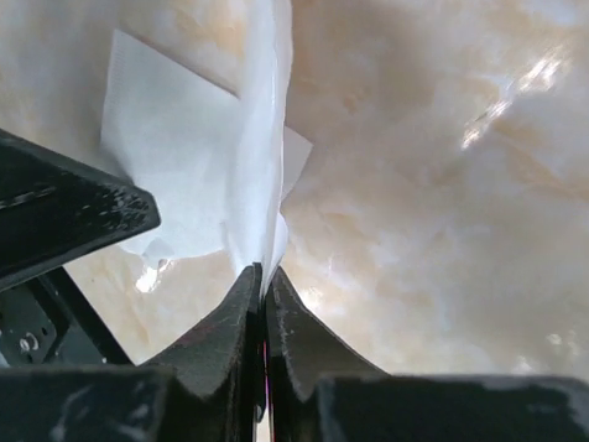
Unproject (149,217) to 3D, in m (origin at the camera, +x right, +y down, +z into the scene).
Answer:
(-0.051, -0.001, 0.167)

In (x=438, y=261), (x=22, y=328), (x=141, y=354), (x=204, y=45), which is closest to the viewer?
(x=438, y=261)

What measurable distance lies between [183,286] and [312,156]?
108 mm

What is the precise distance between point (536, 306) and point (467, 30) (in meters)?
0.09

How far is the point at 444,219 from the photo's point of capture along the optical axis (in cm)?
17.2

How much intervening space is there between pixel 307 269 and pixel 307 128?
0.06 m

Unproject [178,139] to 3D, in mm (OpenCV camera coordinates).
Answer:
(-55, -39, 226)

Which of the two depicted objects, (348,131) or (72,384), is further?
(348,131)

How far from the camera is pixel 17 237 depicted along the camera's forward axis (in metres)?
0.15

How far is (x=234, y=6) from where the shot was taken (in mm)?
191

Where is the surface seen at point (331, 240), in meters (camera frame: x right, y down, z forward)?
(0.015, 0.008, 0.199)

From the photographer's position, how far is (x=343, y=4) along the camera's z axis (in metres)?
0.17

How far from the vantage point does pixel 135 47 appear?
8.85 inches

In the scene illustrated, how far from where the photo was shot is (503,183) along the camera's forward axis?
0.16m

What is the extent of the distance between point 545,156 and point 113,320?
0.836 feet

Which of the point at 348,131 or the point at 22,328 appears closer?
the point at 348,131

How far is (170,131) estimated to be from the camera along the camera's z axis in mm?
228

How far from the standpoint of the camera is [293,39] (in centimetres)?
18.2

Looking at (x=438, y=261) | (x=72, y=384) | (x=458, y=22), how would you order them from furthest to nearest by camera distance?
(x=438, y=261) → (x=458, y=22) → (x=72, y=384)

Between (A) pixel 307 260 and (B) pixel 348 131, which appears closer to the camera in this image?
(B) pixel 348 131

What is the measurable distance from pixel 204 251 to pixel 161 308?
55 mm

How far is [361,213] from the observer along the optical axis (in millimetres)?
188
